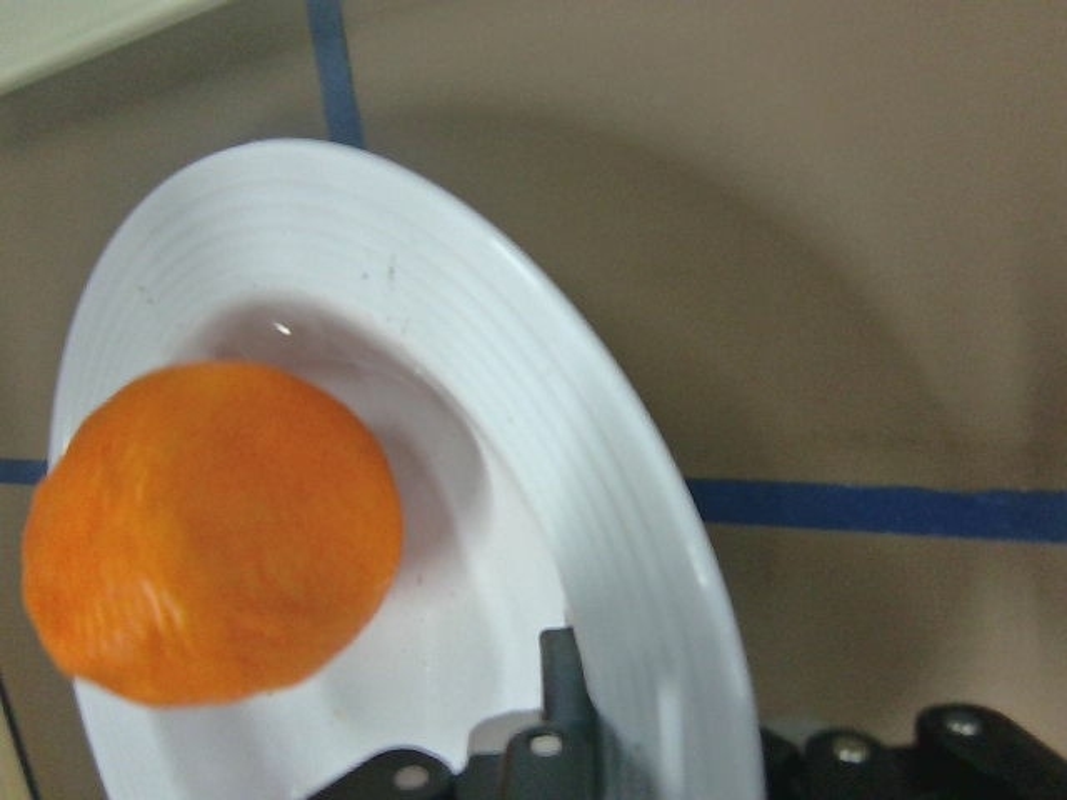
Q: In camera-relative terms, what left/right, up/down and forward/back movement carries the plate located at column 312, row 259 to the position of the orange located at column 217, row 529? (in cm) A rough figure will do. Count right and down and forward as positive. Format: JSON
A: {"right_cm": -2, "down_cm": 5, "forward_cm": -1}
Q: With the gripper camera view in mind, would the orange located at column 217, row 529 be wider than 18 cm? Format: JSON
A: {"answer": false}
